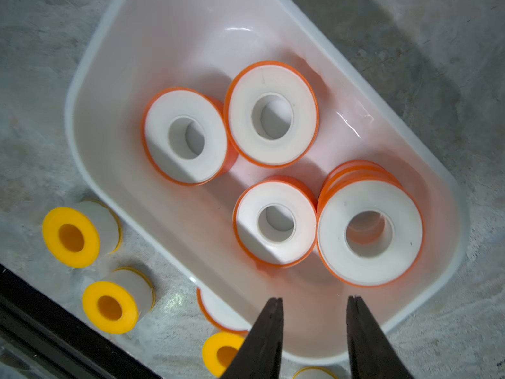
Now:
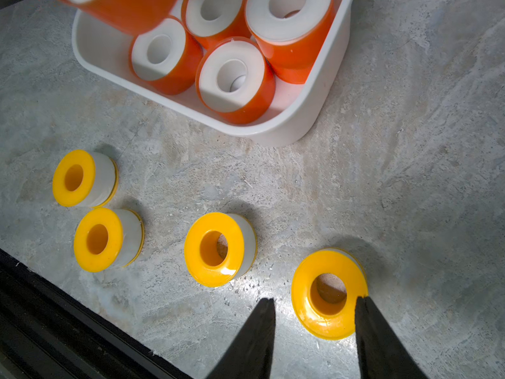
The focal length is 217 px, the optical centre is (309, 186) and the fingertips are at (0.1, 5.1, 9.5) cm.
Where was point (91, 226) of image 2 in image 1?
[99, 295]
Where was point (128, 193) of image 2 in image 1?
[136, 255]
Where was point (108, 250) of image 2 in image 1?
[125, 320]
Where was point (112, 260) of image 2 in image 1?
[130, 327]
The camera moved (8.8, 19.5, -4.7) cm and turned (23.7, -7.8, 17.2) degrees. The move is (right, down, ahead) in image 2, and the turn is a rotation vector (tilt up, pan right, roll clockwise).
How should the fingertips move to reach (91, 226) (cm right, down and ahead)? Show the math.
Match in image 1: (99, 295)
Lens distortion: small
With the camera's turn undone = (99, 295) rotated by (-23.7, 7.8, -17.2) degrees = (140, 502)
Disparity in y = 502 - 226 = 276 px
Pixels from centre = 502 - 186 = 316 px
Depth = (focal length * move down - pixels from centre * move ahead) / disparity = (217 * 19.5 - 316 * (-4.7)) / 276 = (4231.5 - (-1485.2)) / 276 = 5716.7 / 276 = 20.7 cm
Right of the camera: about -20.9 cm
Down from the camera: about 3.6 cm
From the fingertips = (right, down, depth) - fingertips = (-20.9, 3.6, 20.7) - (0.1, 5.1, 9.5) = (-21.0, -1.5, 11.2) cm
Between the fingers? no
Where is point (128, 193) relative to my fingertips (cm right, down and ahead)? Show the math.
Match in image 1: (136, 255)
Lens distortion: small
With the camera's turn undone = (136, 255) rotated by (-23.7, 7.8, -17.2) degrees = (183, 422)
Disparity in y = 422 - 193 = 229 px
Pixels from centre = 422 - 186 = 236 px
Depth = (focal length * move down - pixels from centre * move ahead) / disparity = (217 * 19.5 - 236 * (-4.7)) / 229 = (4231.5 - (-1109.2)) / 229 = 5340.7 / 229 = 23.3 cm
Right of the camera = (x - centre x) * depth / focal length = (128 - 309) * 23.3 / 217 = -19.4 cm
Down from the camera = (y - centre y) * depth / focal length = (193 - 186) * 23.3 / 217 = 0.8 cm
From the fingertips = (right, down, depth) - fingertips = (-19.4, 0.8, 23.3) - (0.1, 5.1, 9.5) = (-19.5, -4.3, 13.8) cm
Between the fingers? no
